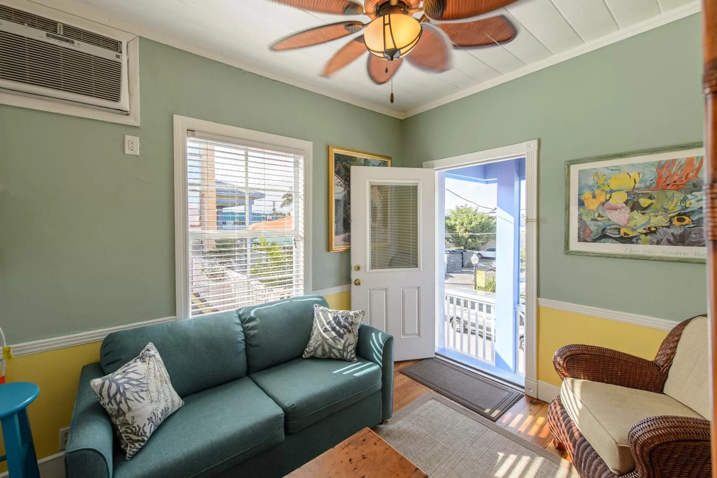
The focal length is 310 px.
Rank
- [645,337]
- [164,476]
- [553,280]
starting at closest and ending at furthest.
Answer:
[164,476]
[645,337]
[553,280]

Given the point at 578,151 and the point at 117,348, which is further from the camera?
the point at 578,151

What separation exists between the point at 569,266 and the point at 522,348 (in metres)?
1.98

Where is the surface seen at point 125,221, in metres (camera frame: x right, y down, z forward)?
(-1.49, -0.11, 1.98)

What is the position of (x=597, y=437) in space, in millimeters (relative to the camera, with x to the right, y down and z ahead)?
(1117, 926, 1438)

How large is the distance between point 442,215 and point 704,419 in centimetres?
240

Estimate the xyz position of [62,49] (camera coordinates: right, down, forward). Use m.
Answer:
(-1.68, -1.07, 1.74)

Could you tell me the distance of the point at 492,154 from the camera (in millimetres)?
2777

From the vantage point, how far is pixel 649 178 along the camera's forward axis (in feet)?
6.56

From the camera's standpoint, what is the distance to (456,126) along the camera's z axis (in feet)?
10.1

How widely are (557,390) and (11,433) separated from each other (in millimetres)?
3235

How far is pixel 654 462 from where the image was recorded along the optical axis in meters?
1.23

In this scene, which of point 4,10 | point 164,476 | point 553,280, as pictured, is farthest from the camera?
point 553,280

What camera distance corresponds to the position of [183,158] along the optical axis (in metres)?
2.18

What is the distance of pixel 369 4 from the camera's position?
4.54ft

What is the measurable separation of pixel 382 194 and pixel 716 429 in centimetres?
293

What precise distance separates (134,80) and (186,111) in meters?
0.32

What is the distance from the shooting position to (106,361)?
1727 mm

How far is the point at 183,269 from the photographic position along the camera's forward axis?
219 cm

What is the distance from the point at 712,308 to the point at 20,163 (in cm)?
268

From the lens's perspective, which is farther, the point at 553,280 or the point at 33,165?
the point at 553,280

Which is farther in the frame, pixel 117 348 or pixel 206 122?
pixel 206 122

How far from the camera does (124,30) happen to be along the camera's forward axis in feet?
6.33
